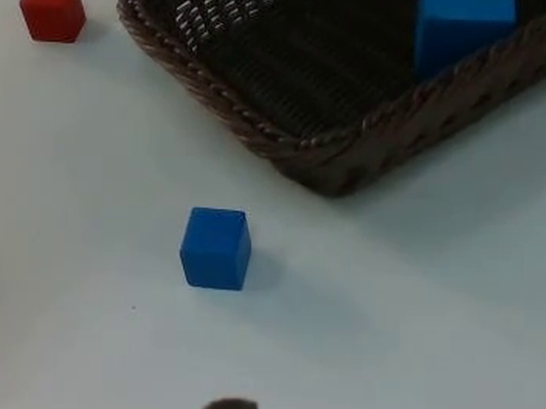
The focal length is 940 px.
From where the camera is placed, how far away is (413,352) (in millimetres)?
450

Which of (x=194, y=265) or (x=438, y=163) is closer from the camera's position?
(x=194, y=265)

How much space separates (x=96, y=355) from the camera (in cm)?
46.3

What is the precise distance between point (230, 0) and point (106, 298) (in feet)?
0.673

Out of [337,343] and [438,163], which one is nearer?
[337,343]

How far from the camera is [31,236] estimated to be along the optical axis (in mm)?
515

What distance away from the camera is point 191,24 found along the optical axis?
56.9cm

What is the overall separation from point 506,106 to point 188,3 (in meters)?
0.197

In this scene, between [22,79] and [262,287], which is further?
[22,79]

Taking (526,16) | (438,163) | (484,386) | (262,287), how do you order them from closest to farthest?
(484,386), (262,287), (438,163), (526,16)

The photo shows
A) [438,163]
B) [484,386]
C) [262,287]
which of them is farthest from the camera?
[438,163]

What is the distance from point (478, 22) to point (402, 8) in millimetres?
102

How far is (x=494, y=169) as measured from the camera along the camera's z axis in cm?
52.2

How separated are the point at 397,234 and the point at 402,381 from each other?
0.088m

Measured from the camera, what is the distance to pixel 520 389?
1.420ft

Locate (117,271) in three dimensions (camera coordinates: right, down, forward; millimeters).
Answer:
(-81, 35, 495)

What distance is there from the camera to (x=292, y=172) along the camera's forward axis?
0.489 m

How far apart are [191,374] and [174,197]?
11.4 centimetres

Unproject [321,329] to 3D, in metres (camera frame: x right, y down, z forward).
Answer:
(0.024, 0.061, 0.462)

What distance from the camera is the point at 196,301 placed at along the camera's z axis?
479 millimetres

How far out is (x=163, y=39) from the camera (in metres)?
0.508

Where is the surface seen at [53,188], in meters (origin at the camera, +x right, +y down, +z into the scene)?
(-0.123, -0.009, 0.537)

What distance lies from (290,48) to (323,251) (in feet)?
0.497
